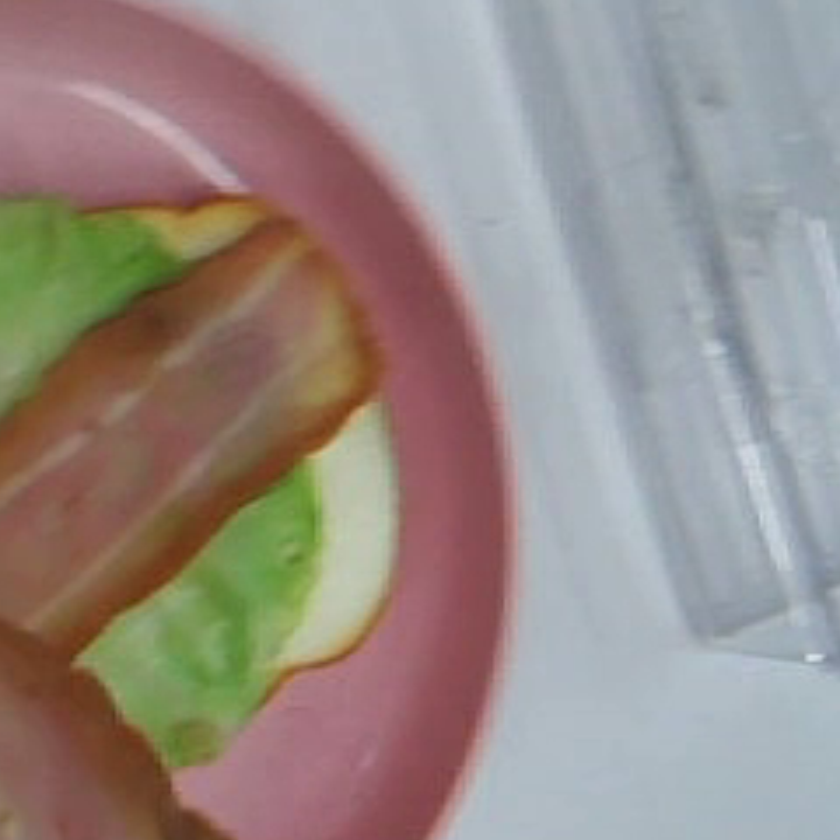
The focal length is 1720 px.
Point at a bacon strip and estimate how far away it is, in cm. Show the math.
Location: (187, 400)
Opposite edges: (57, 363), (207, 538)
Size in the image = √((207 − 57)² + (538 − 363)²) = 230 px
Actual size ≈ 4.3 cm
Depth = focal length × actual size ÷ size in the image = 1720 × 4.3 ÷ 230 = 32.2 cm
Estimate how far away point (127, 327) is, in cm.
32.4
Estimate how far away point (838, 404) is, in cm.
42.9
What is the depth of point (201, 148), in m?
0.356
